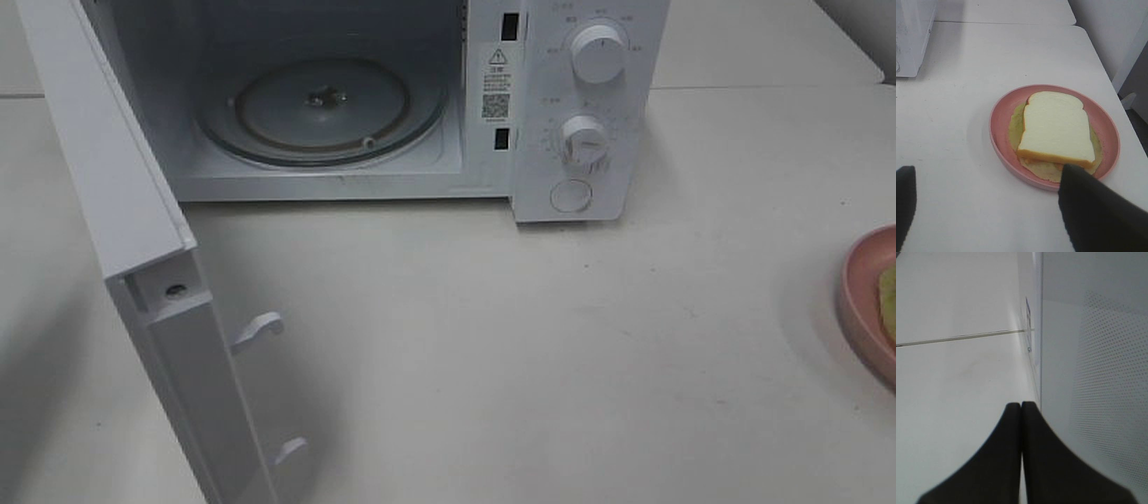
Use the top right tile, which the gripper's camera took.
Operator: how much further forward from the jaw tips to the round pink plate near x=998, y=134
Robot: The remaining forward travel before the fingers are even with the round pink plate near x=998, y=134 is 11.5 in.
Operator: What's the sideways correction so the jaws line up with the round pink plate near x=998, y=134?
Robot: The arm's lateral step to align the jaws with the round pink plate near x=998, y=134 is 0.9 in to the right.
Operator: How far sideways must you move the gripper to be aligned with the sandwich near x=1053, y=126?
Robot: The lateral offset of the sandwich near x=1053, y=126 from the gripper fingertips is 4.1 in to the right.
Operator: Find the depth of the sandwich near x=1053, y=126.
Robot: The camera is separated from the sandwich near x=1053, y=126 by 15.7 in.
